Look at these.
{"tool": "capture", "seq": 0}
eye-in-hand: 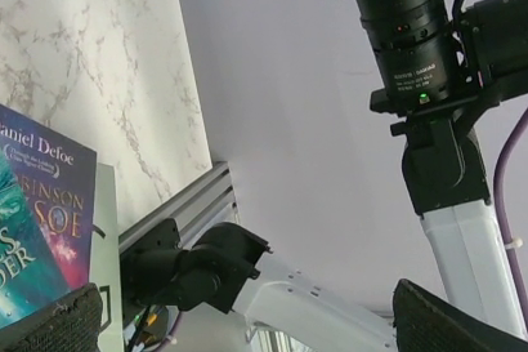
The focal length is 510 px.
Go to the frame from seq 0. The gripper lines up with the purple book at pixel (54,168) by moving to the left.
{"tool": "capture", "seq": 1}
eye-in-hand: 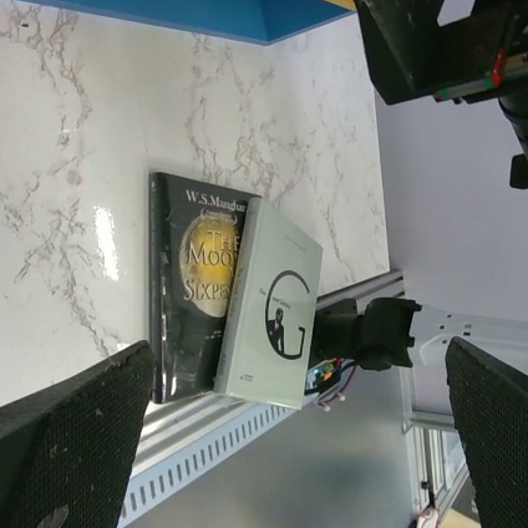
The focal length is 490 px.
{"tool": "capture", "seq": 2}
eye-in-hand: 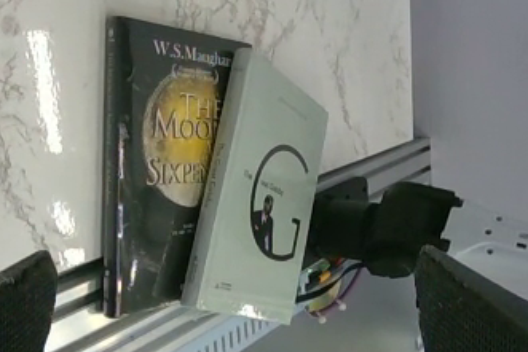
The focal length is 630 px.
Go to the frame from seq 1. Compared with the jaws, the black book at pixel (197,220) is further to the left in the image.
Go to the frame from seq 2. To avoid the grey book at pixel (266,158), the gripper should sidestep left.
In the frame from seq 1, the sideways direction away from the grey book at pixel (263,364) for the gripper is right.
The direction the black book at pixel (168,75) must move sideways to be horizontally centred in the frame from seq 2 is right.
